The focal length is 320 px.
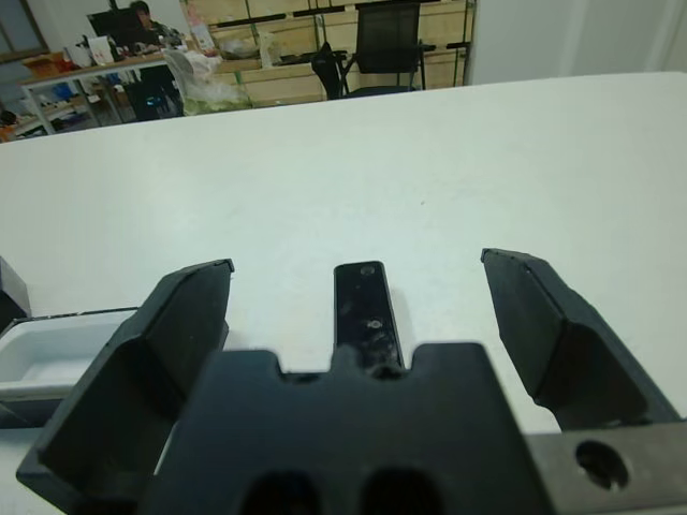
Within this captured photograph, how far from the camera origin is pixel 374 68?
78.24 inches

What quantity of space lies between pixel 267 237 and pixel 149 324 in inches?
6.42

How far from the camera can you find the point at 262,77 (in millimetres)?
2159

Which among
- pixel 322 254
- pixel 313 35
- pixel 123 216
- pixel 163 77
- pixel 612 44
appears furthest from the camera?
pixel 163 77

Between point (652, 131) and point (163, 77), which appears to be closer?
point (652, 131)

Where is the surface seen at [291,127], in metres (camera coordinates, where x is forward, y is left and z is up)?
(0.458, 0.091, 0.214)

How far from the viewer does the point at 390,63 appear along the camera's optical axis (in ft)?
6.380

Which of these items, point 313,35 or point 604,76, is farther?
point 313,35

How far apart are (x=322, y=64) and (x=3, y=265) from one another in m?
2.084

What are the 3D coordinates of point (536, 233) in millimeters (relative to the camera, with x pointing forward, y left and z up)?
(209, -119, 28)

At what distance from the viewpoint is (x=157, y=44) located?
2.870 metres

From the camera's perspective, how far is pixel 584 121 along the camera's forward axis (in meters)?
0.371

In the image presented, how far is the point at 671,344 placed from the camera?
13.6 cm

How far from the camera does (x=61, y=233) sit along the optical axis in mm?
269

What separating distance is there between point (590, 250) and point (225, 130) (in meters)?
0.487

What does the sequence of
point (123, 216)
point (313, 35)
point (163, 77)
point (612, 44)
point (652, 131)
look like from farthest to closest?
point (163, 77)
point (313, 35)
point (612, 44)
point (652, 131)
point (123, 216)

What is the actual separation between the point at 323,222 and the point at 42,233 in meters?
0.250

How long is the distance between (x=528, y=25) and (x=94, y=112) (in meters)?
3.972

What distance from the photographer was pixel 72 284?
0.686 ft

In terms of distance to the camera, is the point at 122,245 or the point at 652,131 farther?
the point at 652,131

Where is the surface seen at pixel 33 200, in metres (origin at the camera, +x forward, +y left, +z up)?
(0.335, 0.346, 0.082)

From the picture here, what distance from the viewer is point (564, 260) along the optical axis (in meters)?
0.186

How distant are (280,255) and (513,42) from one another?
2470 millimetres
